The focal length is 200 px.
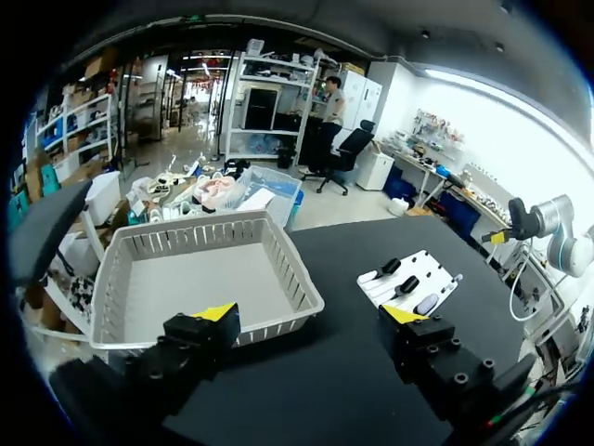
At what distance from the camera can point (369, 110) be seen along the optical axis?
294.4cm

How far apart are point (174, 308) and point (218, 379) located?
0.469 ft

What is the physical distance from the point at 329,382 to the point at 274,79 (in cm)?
321.1

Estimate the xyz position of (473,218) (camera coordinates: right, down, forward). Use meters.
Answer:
(2.285, -0.212, 2.038)

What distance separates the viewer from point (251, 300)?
0.31 m

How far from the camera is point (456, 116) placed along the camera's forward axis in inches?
85.44

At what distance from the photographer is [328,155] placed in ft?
8.65

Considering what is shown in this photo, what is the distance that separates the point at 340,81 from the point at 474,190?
2.60m

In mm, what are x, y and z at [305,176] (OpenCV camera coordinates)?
(-70, -826, 2720)

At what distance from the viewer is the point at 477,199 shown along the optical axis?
6.225 ft

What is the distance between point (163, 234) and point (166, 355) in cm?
34.5

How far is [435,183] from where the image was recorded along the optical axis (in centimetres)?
260.1

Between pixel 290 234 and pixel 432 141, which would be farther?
pixel 432 141

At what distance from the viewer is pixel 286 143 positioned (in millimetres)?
2986

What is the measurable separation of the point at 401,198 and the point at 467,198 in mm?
1065

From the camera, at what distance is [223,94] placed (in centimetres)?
247.0

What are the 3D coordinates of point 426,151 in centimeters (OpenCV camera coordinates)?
(208.0, -147.4, 285.6)

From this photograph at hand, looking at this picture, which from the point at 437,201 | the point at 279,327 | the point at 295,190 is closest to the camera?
the point at 279,327

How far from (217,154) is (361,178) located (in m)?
2.47

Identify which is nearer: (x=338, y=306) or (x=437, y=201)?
(x=338, y=306)

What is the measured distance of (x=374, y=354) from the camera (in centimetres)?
26.8

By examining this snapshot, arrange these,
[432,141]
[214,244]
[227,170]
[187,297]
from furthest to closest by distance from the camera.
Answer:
1. [432,141]
2. [227,170]
3. [214,244]
4. [187,297]

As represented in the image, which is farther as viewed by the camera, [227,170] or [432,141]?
[432,141]
